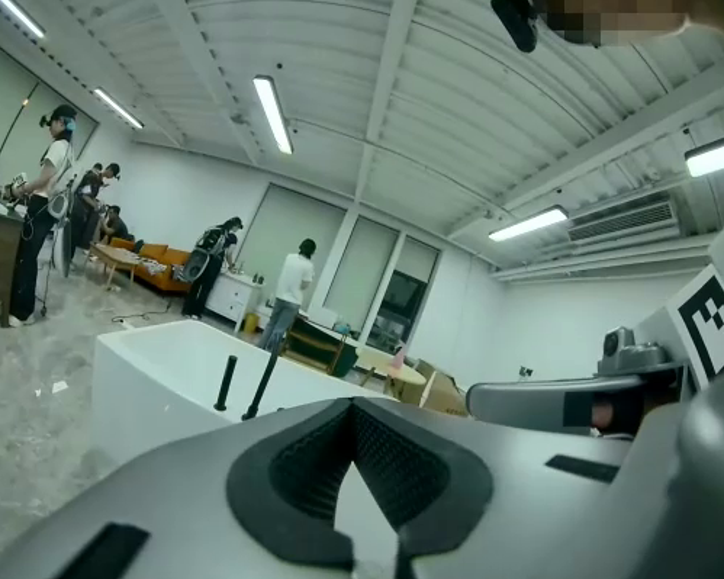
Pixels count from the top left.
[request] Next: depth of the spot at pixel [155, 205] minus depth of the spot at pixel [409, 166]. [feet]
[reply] 1.8ft
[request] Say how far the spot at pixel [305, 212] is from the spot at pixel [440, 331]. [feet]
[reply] 10.5ft
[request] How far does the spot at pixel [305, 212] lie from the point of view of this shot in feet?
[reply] 12.2ft
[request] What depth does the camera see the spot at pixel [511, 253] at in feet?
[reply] 11.2ft
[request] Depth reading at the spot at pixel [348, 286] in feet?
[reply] 12.3ft
